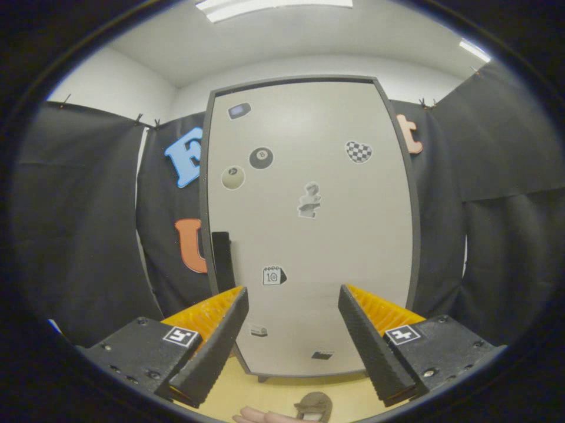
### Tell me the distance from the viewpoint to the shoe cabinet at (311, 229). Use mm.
326 mm.

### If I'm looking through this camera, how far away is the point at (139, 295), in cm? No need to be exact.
77 cm.

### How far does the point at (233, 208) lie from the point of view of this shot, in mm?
348 mm.

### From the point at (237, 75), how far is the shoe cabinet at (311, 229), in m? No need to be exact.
2.10 m.

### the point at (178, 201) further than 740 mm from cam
Yes.

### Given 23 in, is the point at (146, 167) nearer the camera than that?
No.

